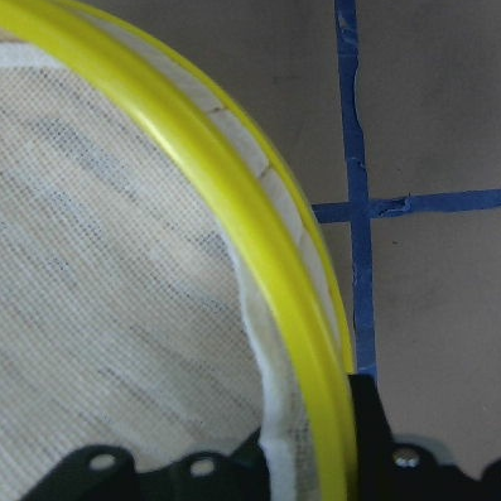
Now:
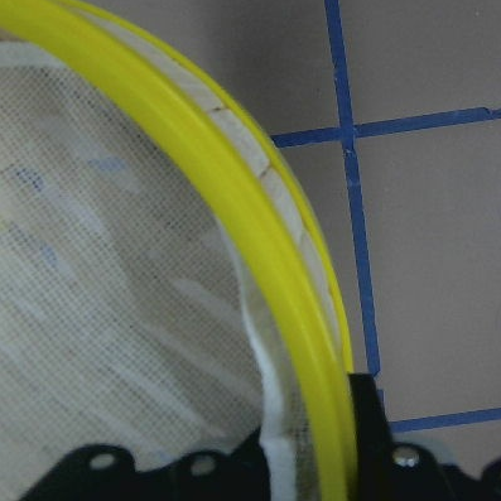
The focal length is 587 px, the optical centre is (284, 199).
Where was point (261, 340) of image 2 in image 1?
moved
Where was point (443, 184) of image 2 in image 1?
out of view
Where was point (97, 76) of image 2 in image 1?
moved
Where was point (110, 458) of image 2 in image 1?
on the gripper
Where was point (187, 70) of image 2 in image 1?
moved
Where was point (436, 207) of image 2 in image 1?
out of view
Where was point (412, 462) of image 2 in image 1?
on the gripper
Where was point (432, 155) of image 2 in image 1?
out of view
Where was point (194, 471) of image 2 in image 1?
on the gripper
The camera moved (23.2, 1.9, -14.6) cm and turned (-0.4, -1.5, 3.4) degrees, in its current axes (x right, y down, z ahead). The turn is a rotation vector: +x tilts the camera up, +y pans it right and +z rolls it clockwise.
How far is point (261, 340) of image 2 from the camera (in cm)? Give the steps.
In image 1: it moved, so can't triangulate
Depth by eye ≈ 12.7 cm
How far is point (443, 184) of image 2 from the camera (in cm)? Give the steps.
In image 1: out of view, so can't triangulate
Depth by eye ≈ 43.8 cm
